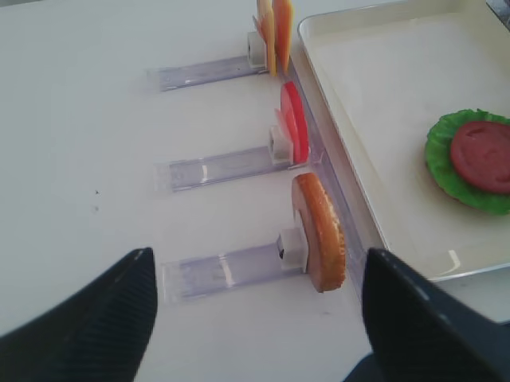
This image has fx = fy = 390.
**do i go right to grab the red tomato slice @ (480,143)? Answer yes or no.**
Yes

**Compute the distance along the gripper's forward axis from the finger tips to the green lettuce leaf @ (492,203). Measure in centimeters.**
22.1 centimeters

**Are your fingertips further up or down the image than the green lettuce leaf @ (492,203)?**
Down

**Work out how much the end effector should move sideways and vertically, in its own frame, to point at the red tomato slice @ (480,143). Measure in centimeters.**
22.3 centimeters to the right, then 4.4 centimeters down

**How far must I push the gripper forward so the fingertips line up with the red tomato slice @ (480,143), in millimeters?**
266 millimeters

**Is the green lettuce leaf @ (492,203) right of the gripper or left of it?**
Right

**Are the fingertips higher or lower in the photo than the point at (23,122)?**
Lower

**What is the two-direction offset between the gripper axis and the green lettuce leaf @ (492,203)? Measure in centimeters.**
21.8 centimeters to the right, then 8.7 centimeters down

